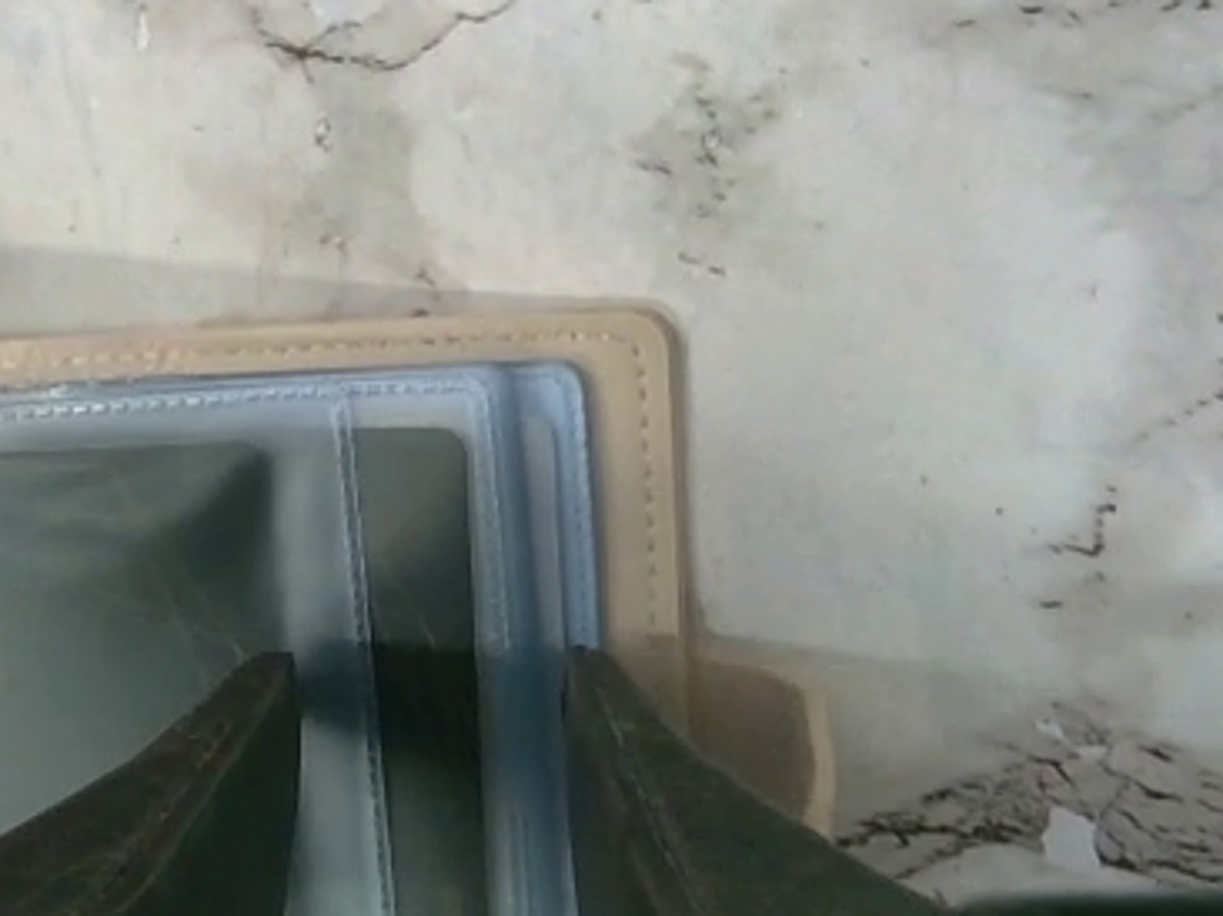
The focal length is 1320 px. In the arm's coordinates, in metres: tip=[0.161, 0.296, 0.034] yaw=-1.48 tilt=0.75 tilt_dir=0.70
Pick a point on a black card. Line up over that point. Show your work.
Black card: pixel (412, 469)
Going straight down, the gripper lands at: (434, 682)
Offset right in the picture ≈ -0.004 m
Offset up in the picture ≈ 0.023 m
Picture right, in the arm's axes = (cos(yaw), sin(yaw)) = (cos(-1.48), sin(-1.48)) = (0.091, -0.996)
Picture up, in the arm's axes = (-sin(yaw), cos(yaw)) = (0.996, 0.091)
Move = offset right · picture right + offset up · picture up = -0.004 · (0.091, -0.996) + 0.023 · (0.996, 0.091) = (0.023, 0.006) m
New position = tip + move = (0.161, 0.296) + (0.023, 0.006) = (0.184, 0.302) m
Length of the move = √(0.023² + 0.006²) = 0.024 m
Lined up already (within 0.02 m)? 0.024 ≥ 0.02, so no
